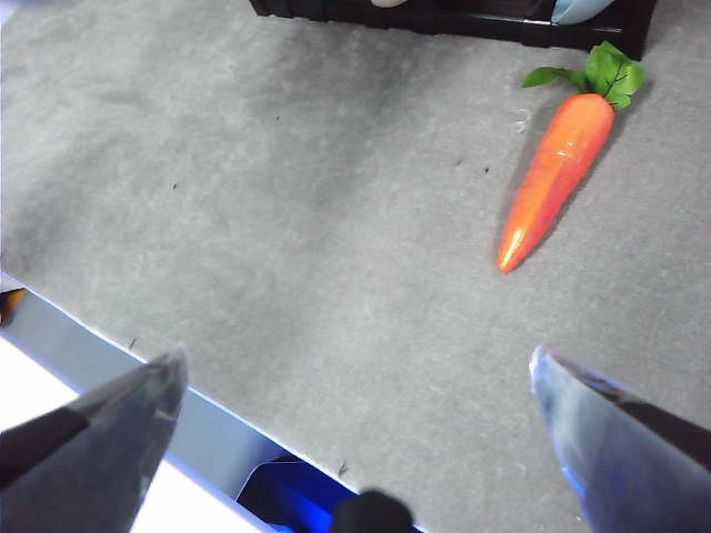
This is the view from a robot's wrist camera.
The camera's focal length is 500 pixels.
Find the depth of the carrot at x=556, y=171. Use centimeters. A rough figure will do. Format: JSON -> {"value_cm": 35}
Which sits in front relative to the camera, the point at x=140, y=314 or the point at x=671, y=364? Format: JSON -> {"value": "point at x=671, y=364"}
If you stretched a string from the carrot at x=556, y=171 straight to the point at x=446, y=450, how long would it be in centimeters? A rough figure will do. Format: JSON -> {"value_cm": 20}
